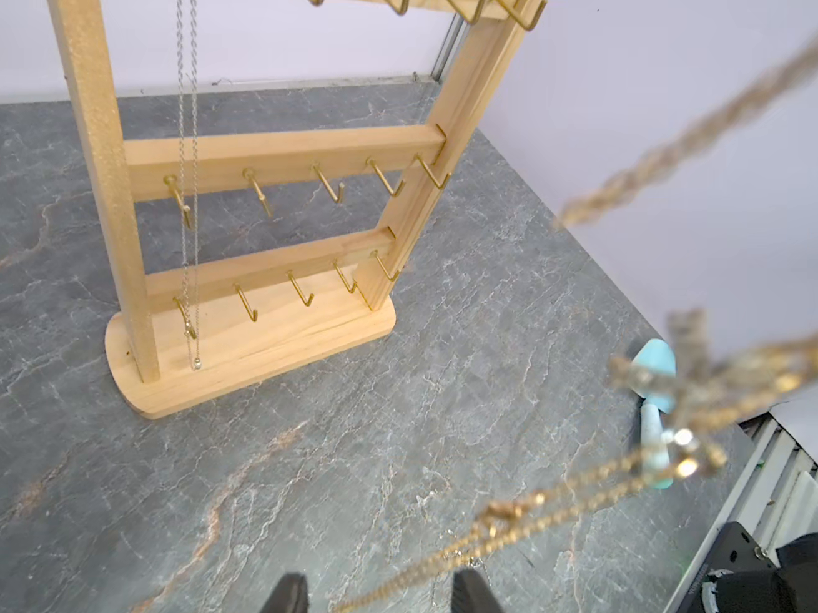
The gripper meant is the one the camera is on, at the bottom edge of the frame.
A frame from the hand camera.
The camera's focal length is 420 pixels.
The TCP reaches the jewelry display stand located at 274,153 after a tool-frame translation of 5.4cm left, 7.7cm up and 19.1cm forward.
